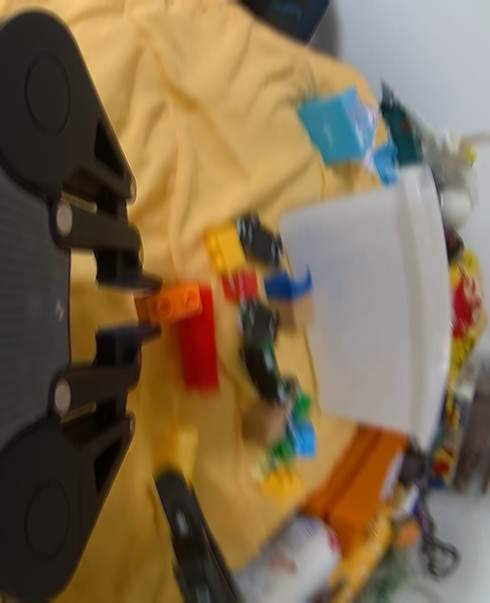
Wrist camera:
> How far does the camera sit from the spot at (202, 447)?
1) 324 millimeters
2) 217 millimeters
2) 217 millimeters
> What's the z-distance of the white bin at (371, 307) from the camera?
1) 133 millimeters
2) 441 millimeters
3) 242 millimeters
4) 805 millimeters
3) 242 millimeters
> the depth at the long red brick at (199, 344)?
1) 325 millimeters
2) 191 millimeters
2) 191 millimeters
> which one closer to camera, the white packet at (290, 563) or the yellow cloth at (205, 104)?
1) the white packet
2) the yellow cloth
2) the yellow cloth
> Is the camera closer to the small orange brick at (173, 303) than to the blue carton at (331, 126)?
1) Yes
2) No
1) Yes
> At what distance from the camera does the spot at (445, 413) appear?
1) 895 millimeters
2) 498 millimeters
2) 498 millimeters
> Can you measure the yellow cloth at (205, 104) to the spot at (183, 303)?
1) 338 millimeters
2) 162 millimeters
2) 162 millimeters
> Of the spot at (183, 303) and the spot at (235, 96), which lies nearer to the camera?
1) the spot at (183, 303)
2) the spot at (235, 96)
1) the spot at (183, 303)
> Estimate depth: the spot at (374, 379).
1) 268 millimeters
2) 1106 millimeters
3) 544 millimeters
1) 268 millimeters
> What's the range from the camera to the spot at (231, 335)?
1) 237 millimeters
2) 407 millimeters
1) 237 millimeters
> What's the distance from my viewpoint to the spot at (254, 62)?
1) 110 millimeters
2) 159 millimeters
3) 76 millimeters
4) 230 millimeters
4) 230 millimeters
